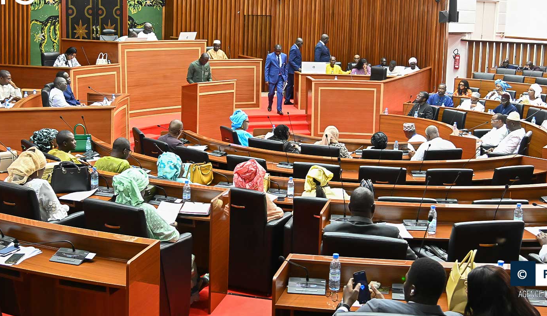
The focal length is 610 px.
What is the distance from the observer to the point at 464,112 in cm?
975

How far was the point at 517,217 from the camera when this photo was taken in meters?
4.52

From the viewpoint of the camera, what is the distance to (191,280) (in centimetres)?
425

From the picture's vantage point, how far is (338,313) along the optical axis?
2.45 m

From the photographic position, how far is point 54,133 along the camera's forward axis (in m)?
7.00

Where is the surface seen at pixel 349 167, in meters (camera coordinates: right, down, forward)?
(0.81, 0.10, 6.50)

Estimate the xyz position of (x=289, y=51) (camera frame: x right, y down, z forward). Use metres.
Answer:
(0.36, -2.40, 13.65)

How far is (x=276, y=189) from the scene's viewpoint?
5.53 metres

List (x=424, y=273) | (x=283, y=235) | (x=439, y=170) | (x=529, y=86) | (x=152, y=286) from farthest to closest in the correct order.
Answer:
(x=529, y=86), (x=439, y=170), (x=283, y=235), (x=152, y=286), (x=424, y=273)

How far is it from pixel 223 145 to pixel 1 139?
265 cm

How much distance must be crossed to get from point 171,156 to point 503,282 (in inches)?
147

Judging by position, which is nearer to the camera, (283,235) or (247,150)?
(283,235)

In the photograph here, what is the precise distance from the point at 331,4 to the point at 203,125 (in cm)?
557

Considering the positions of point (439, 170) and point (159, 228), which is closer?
point (159, 228)

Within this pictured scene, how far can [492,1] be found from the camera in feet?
55.2

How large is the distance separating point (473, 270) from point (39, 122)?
6190mm

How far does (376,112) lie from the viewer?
34.8 feet

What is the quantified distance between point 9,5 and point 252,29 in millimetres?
4981

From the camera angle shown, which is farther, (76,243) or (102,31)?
(102,31)

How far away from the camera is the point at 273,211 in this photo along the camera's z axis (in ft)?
15.5

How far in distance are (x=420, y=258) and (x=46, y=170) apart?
3.51 meters

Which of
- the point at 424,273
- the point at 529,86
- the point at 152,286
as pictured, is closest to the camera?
the point at 424,273

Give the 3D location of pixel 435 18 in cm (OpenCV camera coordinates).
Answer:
(373, -321, 1388)
